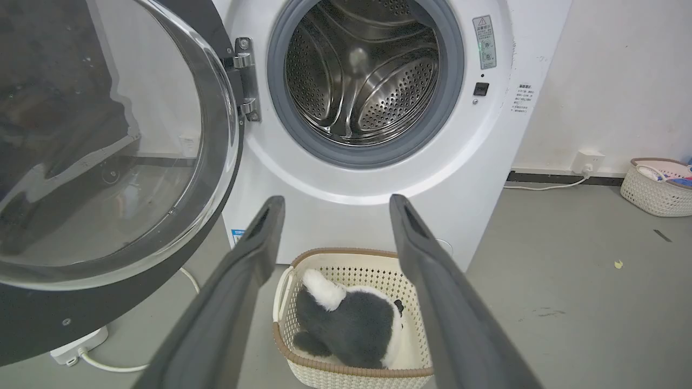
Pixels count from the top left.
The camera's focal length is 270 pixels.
Question: Tell me the distance from the viewpoint to the point at [215, 176]. [centimeters] Roughly is fine. Answer in a sentence.
Answer: Looking through the camera, the point at [215, 176] is about 35 centimetres away.

Question: Tell me the distance from the camera to the point at [348, 19]. [centimeters] Roughly is fine. Answer in a sentence.
Answer: The camera sees the point at [348, 19] at a depth of 65 centimetres.

Question: Give me the range from the camera to the point at [388, 181]. [centimeters] Roughly is fine. Answer in a sentence.
Answer: The scene depth at the point at [388, 181] is 57 centimetres.

